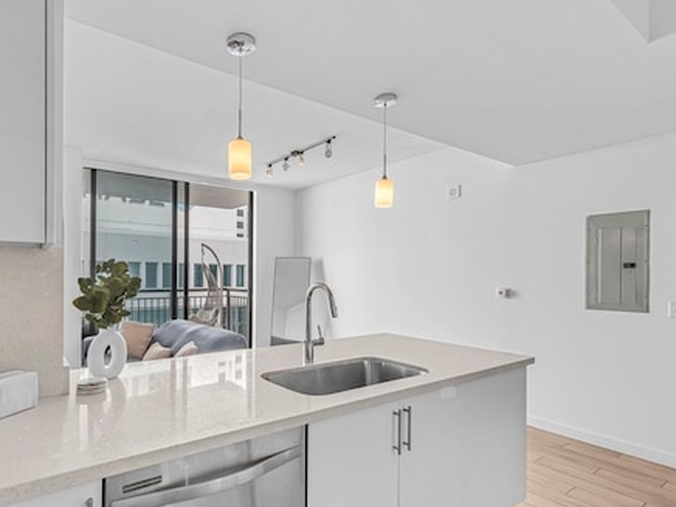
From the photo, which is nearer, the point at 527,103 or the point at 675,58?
the point at 675,58

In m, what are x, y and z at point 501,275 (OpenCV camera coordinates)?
(1.43, 0.21, 4.20)

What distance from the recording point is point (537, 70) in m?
2.31

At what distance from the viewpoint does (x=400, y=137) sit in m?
4.18

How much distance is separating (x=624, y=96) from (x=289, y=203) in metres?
4.34

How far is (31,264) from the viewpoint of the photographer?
132 cm

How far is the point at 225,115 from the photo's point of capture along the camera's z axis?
11.0ft

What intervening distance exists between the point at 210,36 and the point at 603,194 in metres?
3.13

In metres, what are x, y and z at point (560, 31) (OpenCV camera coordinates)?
(0.87, -0.88, 1.96)

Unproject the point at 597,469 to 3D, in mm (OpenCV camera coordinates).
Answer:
(1712, 1461, 3162)

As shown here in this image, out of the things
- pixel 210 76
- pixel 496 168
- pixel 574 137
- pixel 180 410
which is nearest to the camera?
pixel 180 410

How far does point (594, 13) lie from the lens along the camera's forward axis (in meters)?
1.84

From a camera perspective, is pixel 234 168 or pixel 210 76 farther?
pixel 210 76

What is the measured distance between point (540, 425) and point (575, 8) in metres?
3.27

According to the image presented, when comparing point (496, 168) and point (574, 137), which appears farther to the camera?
point (496, 168)

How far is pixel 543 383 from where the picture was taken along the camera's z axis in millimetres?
3908

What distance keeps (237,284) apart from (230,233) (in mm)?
745

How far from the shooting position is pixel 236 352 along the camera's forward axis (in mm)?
2222

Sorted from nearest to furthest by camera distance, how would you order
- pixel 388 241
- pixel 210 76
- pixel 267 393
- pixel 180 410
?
pixel 180 410, pixel 267 393, pixel 210 76, pixel 388 241

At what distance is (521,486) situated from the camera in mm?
2309

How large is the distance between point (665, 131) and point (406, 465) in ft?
9.73

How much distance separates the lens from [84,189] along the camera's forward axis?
4.61 m

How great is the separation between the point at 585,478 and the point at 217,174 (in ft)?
14.7
